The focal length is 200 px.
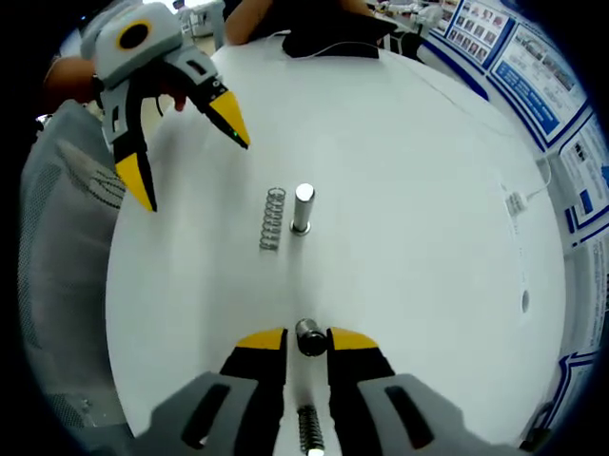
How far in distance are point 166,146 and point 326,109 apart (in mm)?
213

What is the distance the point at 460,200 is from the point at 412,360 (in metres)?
0.20

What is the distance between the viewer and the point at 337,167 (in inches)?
7.62

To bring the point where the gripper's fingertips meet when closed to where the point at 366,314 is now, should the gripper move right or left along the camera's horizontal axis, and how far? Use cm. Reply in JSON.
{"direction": "right", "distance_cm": 4.4}

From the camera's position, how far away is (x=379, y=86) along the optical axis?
0.27 meters

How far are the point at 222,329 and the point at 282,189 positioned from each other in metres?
0.13

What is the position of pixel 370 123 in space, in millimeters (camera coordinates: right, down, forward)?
(81, -146, 224)

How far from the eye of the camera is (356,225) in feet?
0.57

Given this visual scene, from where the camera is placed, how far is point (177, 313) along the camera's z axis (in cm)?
13.5

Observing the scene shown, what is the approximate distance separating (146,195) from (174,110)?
214mm

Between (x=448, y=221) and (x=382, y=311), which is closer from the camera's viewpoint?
(x=382, y=311)

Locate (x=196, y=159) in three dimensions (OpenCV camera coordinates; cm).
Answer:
(-12.2, -8.3, 18.4)

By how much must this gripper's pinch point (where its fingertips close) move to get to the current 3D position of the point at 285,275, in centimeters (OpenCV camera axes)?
(-2.2, -2.9, 3.1)

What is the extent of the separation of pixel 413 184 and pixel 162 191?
27.5 centimetres

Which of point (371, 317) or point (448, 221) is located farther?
point (448, 221)

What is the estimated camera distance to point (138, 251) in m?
0.15

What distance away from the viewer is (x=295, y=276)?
157 millimetres

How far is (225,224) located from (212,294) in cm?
6.1

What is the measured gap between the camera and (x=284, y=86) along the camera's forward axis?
0.780 ft

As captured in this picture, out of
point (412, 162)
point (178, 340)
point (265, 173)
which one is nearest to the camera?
point (178, 340)

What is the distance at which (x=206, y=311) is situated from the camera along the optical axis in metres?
0.14

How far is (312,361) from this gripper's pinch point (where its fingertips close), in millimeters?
40

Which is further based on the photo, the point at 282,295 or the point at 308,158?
the point at 308,158

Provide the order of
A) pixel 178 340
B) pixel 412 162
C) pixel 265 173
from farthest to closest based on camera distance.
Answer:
pixel 412 162
pixel 265 173
pixel 178 340

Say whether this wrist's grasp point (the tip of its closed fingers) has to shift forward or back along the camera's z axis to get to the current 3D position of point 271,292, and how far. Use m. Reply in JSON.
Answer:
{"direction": "forward", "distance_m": 0.025}

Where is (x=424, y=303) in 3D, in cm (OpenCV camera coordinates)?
(11.0, 6.5, 15.8)

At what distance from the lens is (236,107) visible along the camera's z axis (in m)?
0.12
